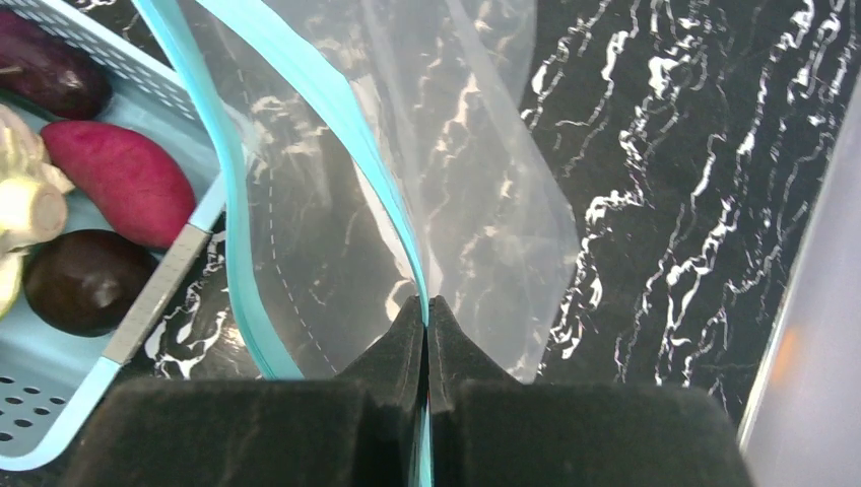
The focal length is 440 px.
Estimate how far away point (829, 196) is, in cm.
47.7
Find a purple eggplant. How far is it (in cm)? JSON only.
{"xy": [52, 73], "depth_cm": 24.5}
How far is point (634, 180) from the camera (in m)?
0.407
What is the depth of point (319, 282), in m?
0.330
